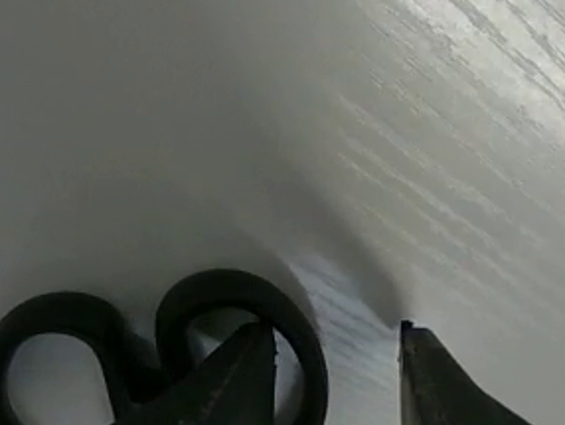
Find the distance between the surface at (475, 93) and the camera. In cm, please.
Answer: 13 cm from the camera.
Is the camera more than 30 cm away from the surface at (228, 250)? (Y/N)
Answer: N
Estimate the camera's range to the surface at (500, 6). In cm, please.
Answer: Maybe 12 cm.
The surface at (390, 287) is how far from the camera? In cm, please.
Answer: The camera is 15 cm from the surface at (390, 287).
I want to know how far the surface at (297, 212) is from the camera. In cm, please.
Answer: Estimated at 14 cm.
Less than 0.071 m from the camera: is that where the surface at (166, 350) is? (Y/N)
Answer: N
